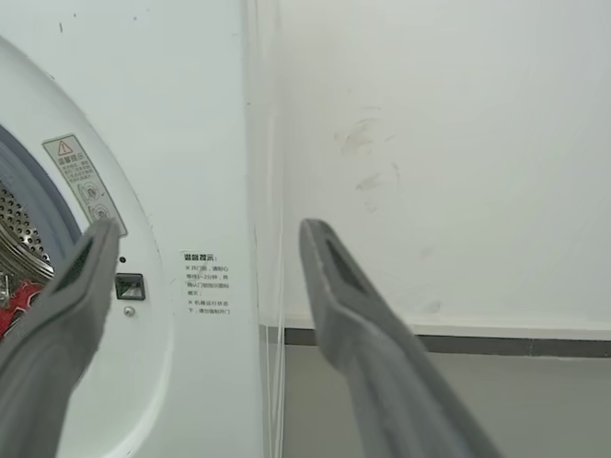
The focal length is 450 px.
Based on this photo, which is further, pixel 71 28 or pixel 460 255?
pixel 460 255

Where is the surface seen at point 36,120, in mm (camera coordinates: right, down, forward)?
(-184, -75, 280)

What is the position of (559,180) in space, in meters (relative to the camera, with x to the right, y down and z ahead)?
(0.441, -0.088, 0.909)

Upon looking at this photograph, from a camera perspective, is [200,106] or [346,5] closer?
[200,106]

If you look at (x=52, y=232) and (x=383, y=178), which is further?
(x=383, y=178)

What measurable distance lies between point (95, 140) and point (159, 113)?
59mm

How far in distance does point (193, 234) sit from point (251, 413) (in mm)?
153

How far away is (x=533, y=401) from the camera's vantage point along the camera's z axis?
92.8 cm

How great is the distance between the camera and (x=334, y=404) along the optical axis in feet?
2.952

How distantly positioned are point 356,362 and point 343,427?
2.737 feet

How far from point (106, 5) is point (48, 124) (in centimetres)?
9.5

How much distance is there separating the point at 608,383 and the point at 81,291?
1.105 m

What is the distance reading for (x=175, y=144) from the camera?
27.1cm

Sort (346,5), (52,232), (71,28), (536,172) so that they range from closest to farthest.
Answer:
(71,28), (52,232), (346,5), (536,172)

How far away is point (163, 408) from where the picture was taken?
13.87 inches

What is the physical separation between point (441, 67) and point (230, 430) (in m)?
0.710

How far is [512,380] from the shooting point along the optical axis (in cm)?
98.0

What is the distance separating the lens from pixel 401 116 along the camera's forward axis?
2.856 ft

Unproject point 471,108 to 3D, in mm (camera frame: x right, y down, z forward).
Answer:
(284, -214, 863)

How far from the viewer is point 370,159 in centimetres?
90.1

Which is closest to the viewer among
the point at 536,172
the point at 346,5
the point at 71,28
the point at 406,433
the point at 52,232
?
the point at 406,433

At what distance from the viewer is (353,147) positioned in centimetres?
89.4

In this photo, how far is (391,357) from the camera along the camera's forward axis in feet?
0.264
